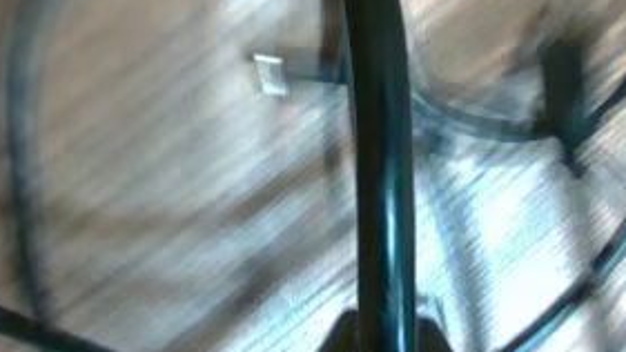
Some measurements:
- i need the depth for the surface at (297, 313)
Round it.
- 20 centimetres
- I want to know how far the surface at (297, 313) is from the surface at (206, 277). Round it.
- 3 centimetres
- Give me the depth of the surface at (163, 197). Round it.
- 18 centimetres
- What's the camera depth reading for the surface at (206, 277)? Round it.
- 19 centimetres
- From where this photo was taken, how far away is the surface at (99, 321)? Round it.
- 18 centimetres
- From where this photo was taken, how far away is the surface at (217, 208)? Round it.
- 18 centimetres
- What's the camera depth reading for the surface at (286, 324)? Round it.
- 20 centimetres
